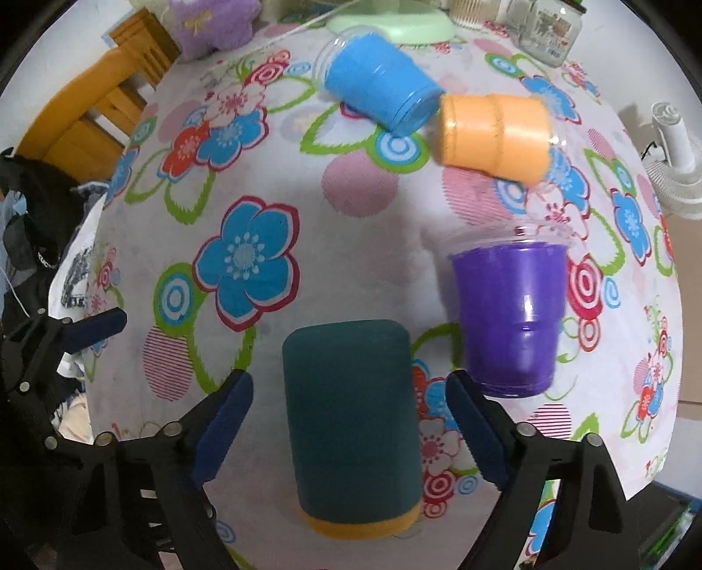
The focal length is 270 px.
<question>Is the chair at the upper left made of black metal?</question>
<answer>No, it looks like light brown wood.</answer>
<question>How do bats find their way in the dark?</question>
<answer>Many bats make high-pitched calls and listen for the echoes.</answer>
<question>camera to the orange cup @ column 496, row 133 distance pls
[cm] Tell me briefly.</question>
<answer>It's 12.3 centimetres away.</answer>
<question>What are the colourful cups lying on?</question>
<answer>A floral tablecloth.</answer>
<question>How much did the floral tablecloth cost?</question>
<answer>I can't tell the tablecloth's price from the photo.</answer>
